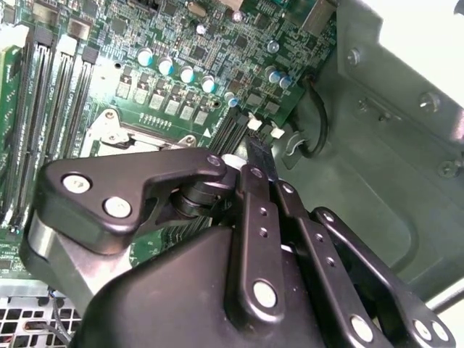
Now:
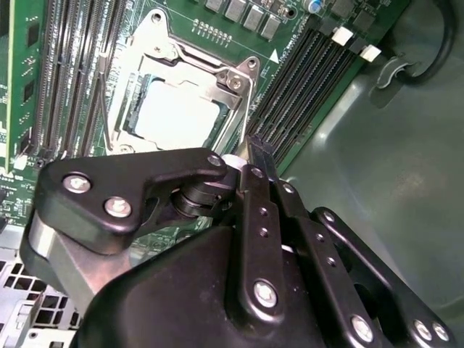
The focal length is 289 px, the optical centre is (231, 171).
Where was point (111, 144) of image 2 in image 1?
hidden
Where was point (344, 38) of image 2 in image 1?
[256, 125]
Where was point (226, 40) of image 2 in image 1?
[167, 126]
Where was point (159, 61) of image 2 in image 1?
[113, 146]
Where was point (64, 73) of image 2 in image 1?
[32, 158]
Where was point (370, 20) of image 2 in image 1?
[276, 107]
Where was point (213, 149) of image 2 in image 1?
hidden
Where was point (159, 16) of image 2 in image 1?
[111, 113]
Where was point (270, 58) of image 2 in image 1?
[204, 134]
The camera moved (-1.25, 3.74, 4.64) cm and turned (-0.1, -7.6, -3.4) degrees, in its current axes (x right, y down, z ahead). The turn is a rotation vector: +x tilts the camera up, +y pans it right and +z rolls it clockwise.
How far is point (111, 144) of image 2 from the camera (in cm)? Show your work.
Same point in image 1: hidden, so can't triangulate
Depth by eye ≈ 18.4 cm
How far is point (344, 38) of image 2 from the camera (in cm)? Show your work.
Same point in image 1: (256, 125)
Lens distortion: small
With the camera's turn undone = (256, 125) rotated by (0.1, 7.6, 3.4) degrees = (298, 126)
Shift in y = 126 - 38 = 88 px
Pixels from centre = 126 - 171 = -45 px
Depth = (focal length × move down - pixels from centre × move ahead) / shift = (289 × 3.74 - (-45) × 4.64) / 88 = (1080.86 - (-208.8)) / 88 = 1289.66 / 88 = 14.7 cm
